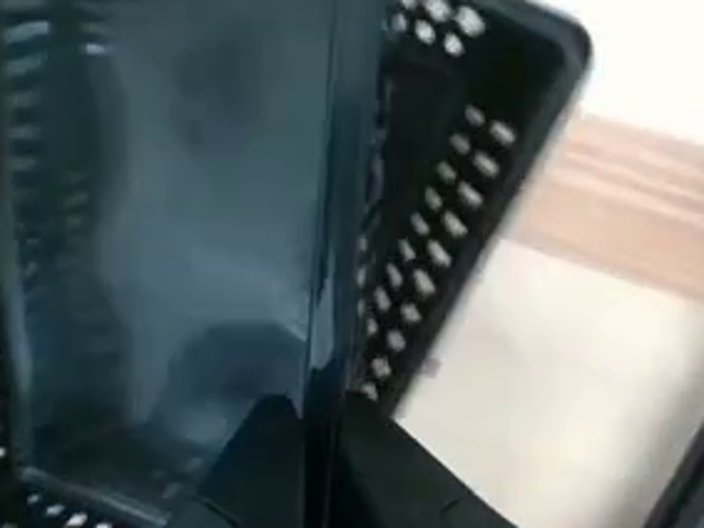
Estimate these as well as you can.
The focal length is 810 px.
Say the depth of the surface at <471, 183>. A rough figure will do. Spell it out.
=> two hundred twenty-two millimetres
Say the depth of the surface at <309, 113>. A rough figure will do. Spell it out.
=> one hundred sixty-six millimetres
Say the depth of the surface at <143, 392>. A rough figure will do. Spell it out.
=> one hundred eighty-seven millimetres
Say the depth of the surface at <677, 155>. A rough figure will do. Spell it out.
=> two hundred twenty-seven millimetres
